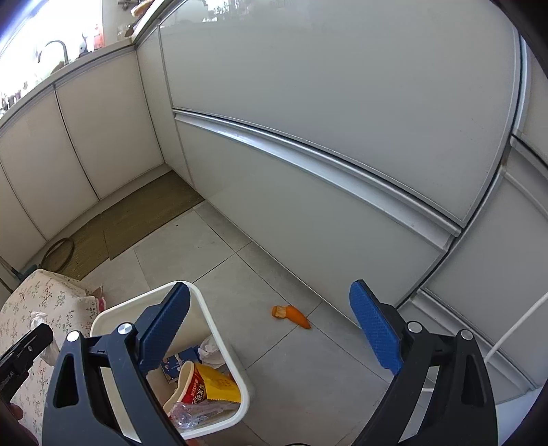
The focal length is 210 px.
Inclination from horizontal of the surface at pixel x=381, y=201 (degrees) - 69°
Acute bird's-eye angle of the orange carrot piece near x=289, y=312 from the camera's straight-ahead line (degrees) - 64°
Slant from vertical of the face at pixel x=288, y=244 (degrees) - 1°
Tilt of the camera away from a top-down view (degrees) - 44°
